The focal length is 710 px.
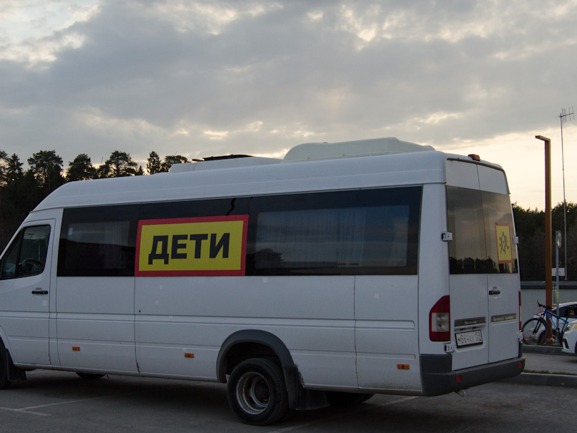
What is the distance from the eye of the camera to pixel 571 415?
875 cm

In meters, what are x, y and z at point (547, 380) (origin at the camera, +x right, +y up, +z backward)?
(3.92, -2.49, -11.14)

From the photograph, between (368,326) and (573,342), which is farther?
(573,342)

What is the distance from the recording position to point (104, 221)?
30.7ft

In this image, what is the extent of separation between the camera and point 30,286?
980 centimetres

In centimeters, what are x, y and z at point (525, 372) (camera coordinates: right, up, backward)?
(369, -243, -1141)

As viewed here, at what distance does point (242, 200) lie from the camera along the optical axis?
833 cm

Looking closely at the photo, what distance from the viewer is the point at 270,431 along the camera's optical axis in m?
7.69

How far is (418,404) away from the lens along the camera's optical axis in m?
9.54

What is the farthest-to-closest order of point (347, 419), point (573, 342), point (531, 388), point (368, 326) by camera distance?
point (573, 342), point (531, 388), point (347, 419), point (368, 326)

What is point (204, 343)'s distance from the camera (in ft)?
27.1

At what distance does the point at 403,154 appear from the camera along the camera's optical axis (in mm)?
7481

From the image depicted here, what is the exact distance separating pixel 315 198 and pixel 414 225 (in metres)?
1.21

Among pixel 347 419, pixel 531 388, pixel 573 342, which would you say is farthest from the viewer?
pixel 573 342

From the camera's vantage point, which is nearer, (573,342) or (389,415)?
(389,415)

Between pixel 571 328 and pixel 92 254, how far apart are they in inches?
464

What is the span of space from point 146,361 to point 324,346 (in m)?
2.52

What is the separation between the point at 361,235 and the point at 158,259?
8.90ft

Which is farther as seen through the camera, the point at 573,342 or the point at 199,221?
the point at 573,342

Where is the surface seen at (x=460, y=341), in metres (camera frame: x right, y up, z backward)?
(1.68, -1.23, -7.15)

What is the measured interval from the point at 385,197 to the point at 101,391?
18.2 feet

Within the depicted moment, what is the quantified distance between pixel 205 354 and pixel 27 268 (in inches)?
131

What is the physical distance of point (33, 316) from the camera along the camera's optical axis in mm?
9706
